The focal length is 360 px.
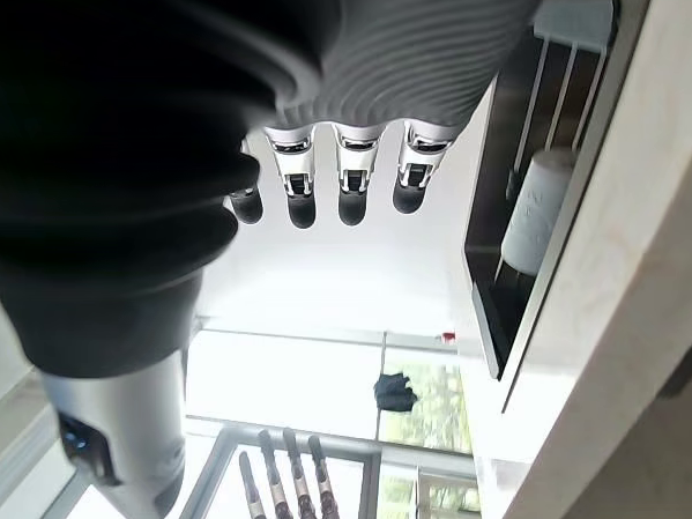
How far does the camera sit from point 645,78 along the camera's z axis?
0.685ft

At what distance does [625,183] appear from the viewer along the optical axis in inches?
9.04

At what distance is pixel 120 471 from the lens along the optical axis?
7.2 cm

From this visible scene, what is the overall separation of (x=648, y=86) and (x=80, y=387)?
0.280 meters

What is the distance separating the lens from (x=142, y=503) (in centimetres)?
8.0

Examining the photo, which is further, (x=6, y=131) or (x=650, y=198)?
(x=650, y=198)

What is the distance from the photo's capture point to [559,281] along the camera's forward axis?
30.3 cm

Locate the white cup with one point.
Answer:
[540,210]

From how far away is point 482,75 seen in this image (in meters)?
0.095

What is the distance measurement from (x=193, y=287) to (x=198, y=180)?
0.021 meters

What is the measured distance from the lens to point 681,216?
0.196 meters

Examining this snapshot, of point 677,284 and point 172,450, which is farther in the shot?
point 677,284

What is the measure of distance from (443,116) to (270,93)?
0.057m

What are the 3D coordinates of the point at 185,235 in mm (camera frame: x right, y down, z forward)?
(-28, -4, 61)

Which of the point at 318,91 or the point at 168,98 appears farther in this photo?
the point at 318,91

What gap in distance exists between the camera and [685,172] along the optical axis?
0.185 metres

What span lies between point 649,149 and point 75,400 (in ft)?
0.892

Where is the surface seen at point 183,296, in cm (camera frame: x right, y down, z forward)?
(-3.0, 0.7, 6.5)
